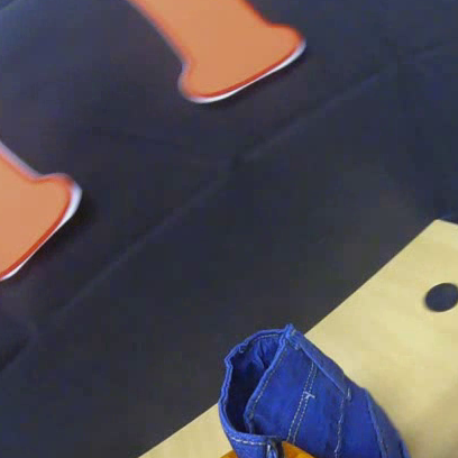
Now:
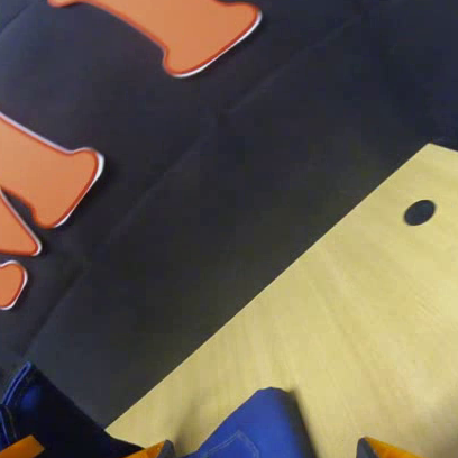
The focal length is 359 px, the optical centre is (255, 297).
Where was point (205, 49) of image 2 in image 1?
[234, 74]
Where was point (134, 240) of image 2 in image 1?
[99, 308]
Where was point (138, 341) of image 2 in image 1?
[90, 430]
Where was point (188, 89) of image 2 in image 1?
[203, 119]
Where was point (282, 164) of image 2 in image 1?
[292, 231]
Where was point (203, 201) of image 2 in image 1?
[194, 267]
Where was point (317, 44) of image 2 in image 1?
[350, 94]
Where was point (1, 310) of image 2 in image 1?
out of view
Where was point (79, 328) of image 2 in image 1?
[18, 408]
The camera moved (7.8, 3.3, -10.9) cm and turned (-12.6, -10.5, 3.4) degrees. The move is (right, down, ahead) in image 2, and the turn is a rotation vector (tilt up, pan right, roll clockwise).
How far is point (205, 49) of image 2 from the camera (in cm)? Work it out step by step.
Match in image 1: (234, 74)
Lens distortion: too large to triangulate
Depth by eye ≈ 37.5 cm
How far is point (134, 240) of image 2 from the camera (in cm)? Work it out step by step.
Match in image 1: (99, 308)
Lens distortion: too large to triangulate
Depth by eye ≈ 53.6 cm
